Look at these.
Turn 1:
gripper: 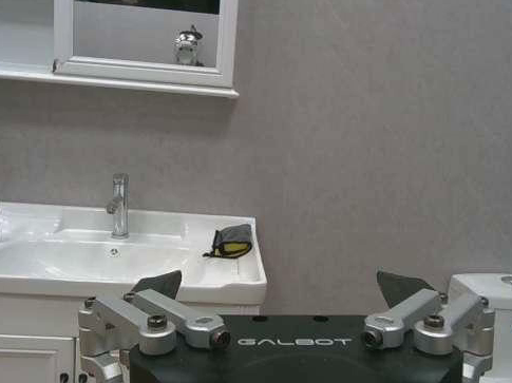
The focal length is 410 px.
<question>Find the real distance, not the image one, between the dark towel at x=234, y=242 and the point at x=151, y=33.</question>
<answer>Roughly 0.614 meters</answer>
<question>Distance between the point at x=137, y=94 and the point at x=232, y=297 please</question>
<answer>Roughly 0.693 meters</answer>
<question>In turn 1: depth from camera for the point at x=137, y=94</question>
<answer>Roughly 1.207 meters</answer>
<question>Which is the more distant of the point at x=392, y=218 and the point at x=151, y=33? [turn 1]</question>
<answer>The point at x=392, y=218</answer>
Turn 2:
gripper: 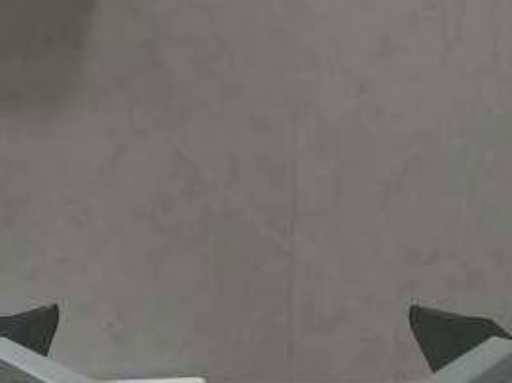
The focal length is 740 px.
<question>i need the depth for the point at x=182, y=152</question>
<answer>Roughly 0.630 meters</answer>
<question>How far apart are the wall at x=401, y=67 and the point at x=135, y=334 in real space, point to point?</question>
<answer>Roughly 0.333 meters</answer>
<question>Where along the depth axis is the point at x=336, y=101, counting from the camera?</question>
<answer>Roughly 0.649 meters</answer>
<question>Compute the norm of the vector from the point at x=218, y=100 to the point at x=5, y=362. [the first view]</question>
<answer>Roughly 0.839 meters</answer>
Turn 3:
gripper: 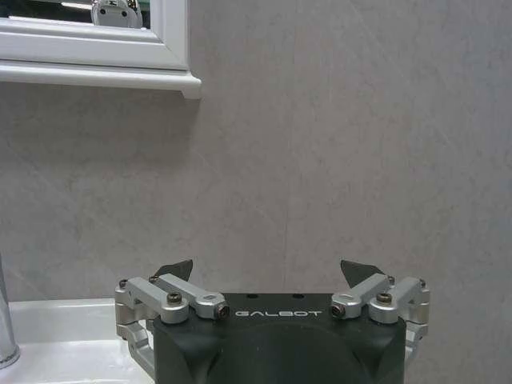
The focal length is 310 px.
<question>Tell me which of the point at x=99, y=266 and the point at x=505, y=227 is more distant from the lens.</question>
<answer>The point at x=505, y=227</answer>
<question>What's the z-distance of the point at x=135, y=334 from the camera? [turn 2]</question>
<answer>Roughly 0.655 meters</answer>
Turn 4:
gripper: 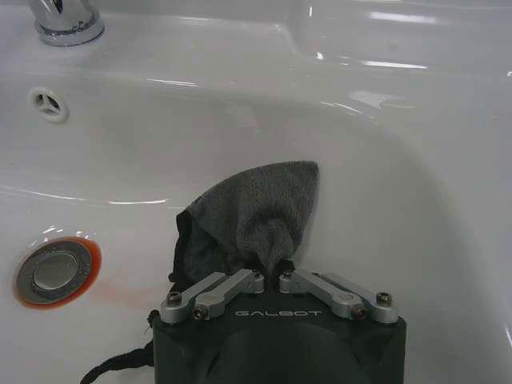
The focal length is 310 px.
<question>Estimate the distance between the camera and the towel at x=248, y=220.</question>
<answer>Roughly 0.178 meters</answer>
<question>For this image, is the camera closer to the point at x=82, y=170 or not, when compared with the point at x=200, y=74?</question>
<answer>No</answer>
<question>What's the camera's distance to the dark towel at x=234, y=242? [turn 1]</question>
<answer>Roughly 1.116 meters</answer>
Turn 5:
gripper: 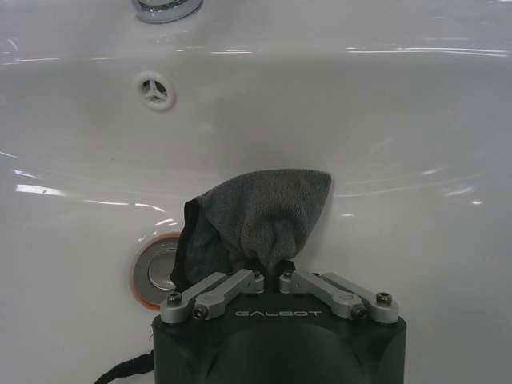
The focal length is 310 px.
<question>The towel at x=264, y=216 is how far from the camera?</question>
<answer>Roughly 0.178 meters</answer>
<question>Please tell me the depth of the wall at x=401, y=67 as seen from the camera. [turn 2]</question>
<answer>Roughly 0.654 meters</answer>
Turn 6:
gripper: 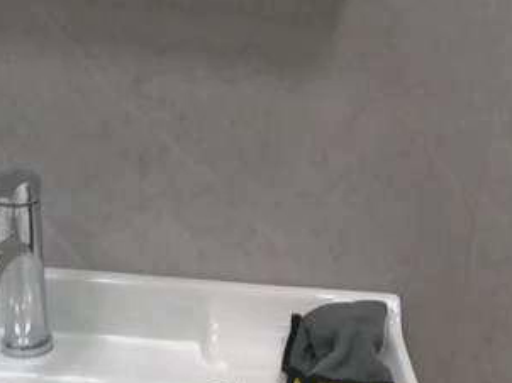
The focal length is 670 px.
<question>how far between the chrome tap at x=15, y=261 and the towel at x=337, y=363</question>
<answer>Roughly 0.334 meters</answer>
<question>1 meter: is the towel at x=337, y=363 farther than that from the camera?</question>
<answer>No</answer>
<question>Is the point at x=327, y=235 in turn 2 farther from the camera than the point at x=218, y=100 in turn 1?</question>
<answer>No</answer>
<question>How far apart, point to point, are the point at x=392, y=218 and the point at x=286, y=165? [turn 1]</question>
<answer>Roughly 0.390 meters</answer>
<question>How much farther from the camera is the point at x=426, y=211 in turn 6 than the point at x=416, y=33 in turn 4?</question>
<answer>0.527 meters</answer>
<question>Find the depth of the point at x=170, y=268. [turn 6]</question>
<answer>Roughly 0.773 meters</answer>
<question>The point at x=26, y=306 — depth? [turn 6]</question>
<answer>Roughly 0.706 meters</answer>
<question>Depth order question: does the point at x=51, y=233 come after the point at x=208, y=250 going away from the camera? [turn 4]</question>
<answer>Yes</answer>
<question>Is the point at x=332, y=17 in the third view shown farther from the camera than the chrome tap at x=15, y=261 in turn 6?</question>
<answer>No</answer>
